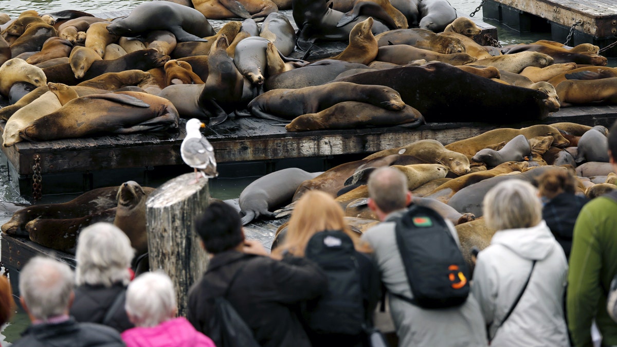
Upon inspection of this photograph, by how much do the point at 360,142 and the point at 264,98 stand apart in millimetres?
1747

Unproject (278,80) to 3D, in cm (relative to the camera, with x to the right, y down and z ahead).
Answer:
(-38, -119, 2048)

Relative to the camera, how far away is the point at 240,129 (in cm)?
1831

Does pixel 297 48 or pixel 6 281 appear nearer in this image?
pixel 6 281

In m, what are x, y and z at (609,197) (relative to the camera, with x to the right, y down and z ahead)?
(1.10, 0.09, 5.83)

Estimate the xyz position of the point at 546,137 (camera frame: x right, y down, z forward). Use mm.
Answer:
(2409, -370, 16141)

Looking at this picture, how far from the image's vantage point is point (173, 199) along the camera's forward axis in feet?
26.1

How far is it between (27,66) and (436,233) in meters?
15.0

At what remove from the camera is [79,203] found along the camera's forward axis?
45.5ft

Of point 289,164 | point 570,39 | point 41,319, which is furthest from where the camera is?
point 570,39

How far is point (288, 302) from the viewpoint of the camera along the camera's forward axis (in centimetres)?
587

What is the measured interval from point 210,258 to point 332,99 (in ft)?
41.0

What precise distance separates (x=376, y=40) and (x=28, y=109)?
6.09 m

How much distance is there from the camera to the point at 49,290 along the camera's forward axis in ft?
17.0

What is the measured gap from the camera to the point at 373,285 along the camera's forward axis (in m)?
6.12

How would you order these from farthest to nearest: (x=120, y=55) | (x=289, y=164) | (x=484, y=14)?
(x=484, y=14) > (x=120, y=55) > (x=289, y=164)

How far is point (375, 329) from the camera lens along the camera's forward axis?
20.1 feet

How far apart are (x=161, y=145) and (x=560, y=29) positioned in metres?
16.1

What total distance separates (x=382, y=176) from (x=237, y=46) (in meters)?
15.0

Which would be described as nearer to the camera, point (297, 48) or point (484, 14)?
point (297, 48)

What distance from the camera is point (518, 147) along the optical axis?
1542cm

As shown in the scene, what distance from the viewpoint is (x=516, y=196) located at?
6.12 meters

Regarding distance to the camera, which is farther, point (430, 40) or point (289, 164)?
point (430, 40)
